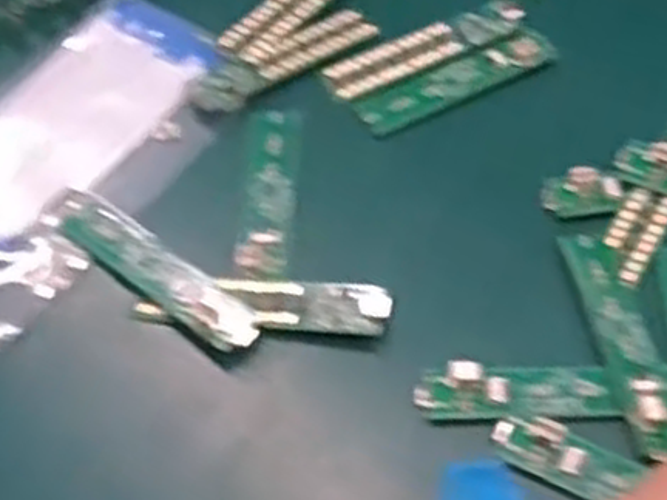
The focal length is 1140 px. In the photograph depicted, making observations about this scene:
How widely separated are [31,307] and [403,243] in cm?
12.7

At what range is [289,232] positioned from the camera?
40.3 cm

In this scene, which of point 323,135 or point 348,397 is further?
point 323,135

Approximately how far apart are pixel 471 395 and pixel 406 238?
0.070 meters

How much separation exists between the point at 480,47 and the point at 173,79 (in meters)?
0.121

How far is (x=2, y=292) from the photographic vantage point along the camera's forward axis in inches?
15.64

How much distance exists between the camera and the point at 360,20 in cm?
46.0

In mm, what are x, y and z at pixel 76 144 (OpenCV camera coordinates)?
(-93, -39, 426)

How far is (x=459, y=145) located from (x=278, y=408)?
0.124 metres

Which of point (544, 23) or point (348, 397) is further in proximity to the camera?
point (544, 23)

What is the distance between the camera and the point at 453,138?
1.414 ft

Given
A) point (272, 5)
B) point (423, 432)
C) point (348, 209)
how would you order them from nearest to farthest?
1. point (423, 432)
2. point (348, 209)
3. point (272, 5)

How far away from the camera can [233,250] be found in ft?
1.298

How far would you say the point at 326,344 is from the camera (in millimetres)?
381

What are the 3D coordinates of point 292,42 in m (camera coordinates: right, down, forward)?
(-0.016, -0.083, 0.453)

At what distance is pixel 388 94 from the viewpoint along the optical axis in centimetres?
44.0

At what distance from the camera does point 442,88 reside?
43.9 centimetres

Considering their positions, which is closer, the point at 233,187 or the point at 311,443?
the point at 311,443

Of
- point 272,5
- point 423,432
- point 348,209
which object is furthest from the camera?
point 272,5

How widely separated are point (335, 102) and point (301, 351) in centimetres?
10.7

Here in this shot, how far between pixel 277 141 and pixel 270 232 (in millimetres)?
42

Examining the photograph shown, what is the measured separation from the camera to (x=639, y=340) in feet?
1.220

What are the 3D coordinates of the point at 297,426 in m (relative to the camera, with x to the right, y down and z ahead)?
(-0.011, 0.056, 0.370)
